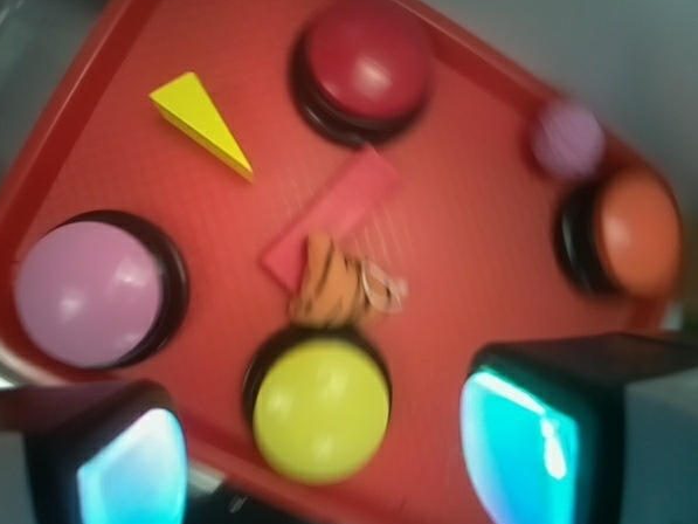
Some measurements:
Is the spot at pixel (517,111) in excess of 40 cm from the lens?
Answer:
no
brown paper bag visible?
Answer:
no
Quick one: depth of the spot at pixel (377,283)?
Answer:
approximately 20 cm
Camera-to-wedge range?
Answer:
approximately 19 cm
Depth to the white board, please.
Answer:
I can't spot any white board.
